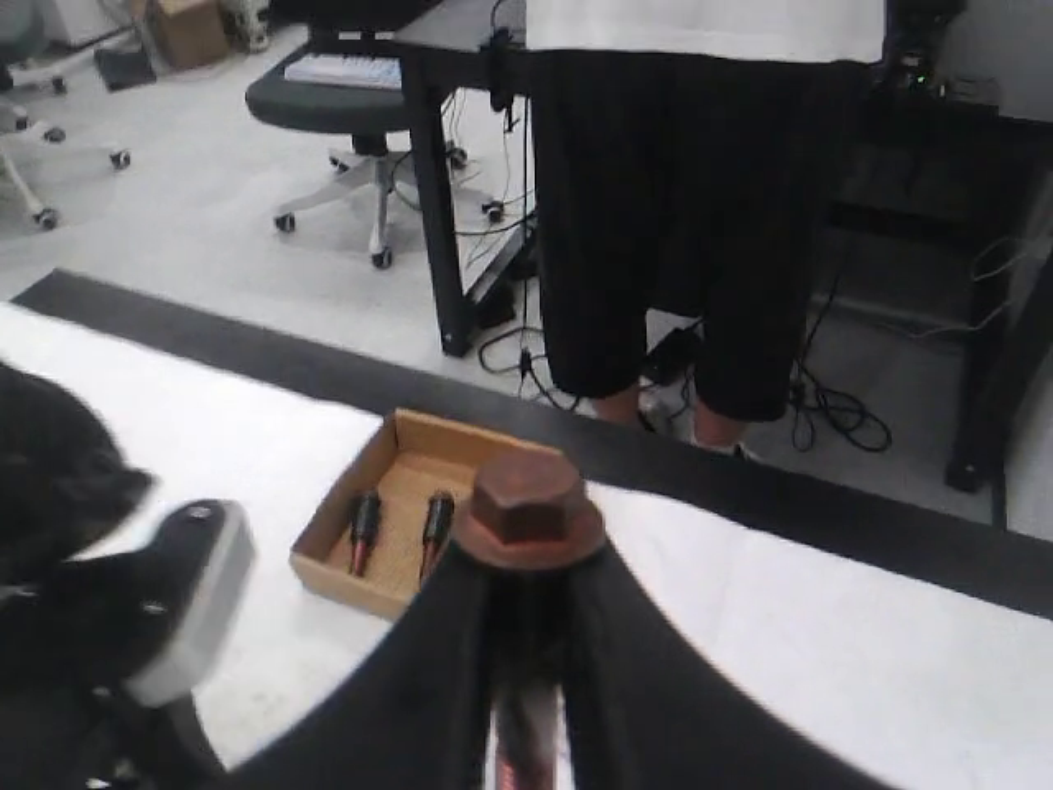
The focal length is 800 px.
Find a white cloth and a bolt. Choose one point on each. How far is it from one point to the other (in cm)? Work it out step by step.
White cloth: at (795, 32), depth ≈ 84.4 cm
Bolt: at (528, 494), depth ≈ 9.9 cm
Difference across the image ≈ 44.9 cm
Depth difference = 84.4 - 9.9 = 74.5 cm
Straight-line distance = sqrt(difference across the image^2 + depth difference^2) = sqrt(44.9^2 + 74.5^2) = 87.0 cm
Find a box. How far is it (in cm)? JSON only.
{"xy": [418, 456], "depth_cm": 68.4}
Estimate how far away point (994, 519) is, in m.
1.484
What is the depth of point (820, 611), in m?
0.562
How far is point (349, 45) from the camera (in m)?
2.134
